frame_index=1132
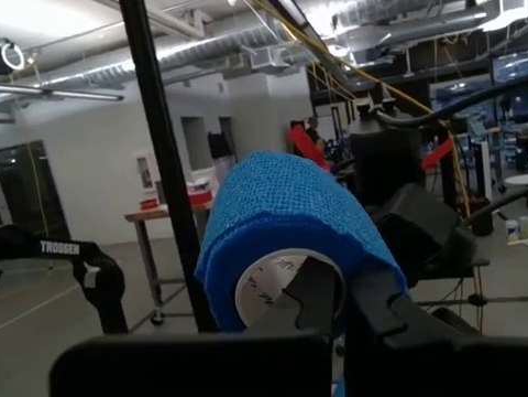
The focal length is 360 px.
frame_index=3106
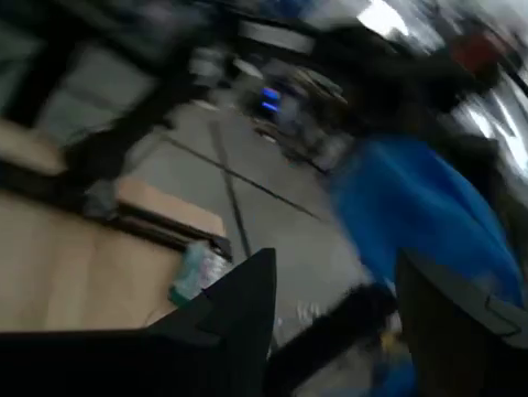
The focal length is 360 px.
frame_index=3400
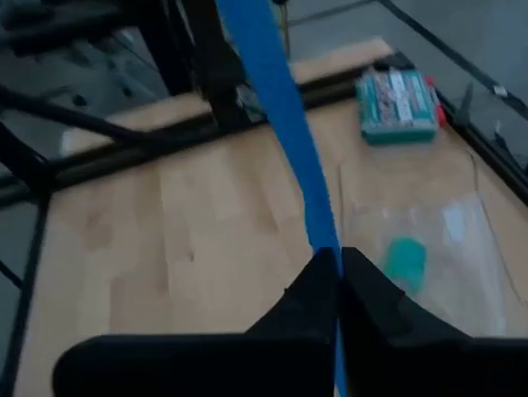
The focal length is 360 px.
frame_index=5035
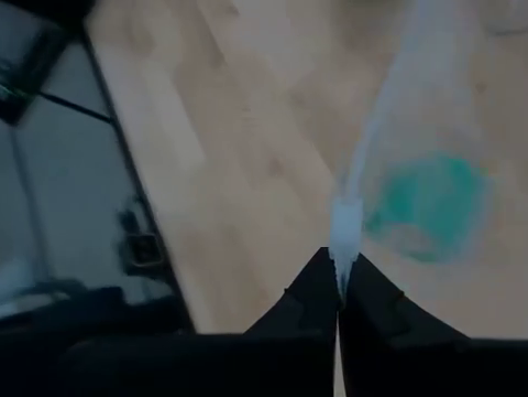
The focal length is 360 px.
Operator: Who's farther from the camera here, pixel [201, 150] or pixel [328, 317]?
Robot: pixel [201, 150]
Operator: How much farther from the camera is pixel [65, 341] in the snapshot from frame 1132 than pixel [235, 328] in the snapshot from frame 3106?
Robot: 3.05 m
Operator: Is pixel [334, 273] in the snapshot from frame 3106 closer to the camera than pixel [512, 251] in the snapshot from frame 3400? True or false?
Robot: false
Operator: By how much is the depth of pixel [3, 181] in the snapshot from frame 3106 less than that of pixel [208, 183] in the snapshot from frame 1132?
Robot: 2.55 m
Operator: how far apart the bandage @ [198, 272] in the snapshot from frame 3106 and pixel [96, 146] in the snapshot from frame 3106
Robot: 0.30 m
